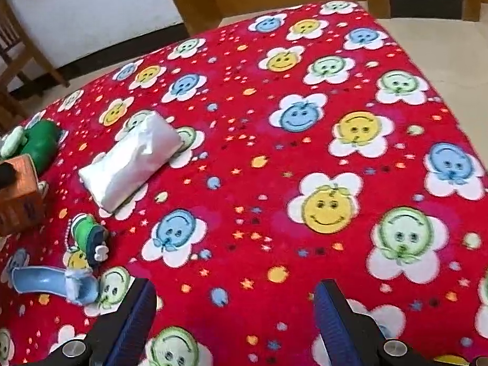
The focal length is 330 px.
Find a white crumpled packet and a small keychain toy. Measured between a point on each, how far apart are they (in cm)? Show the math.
White crumpled packet: at (131, 161), depth ≈ 20.0 cm
Small keychain toy: at (89, 238), depth ≈ 18.4 cm
Difference in the image plane ≈ 5.3 cm
Depth difference = 20.0 - 18.4 = 1.6 cm
Total distance = √(difference in the image plane² + depth difference²) = √(5.3² + 1.6²) = 5.5 cm
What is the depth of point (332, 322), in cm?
9.2
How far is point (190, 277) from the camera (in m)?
0.17
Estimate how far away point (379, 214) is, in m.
0.15
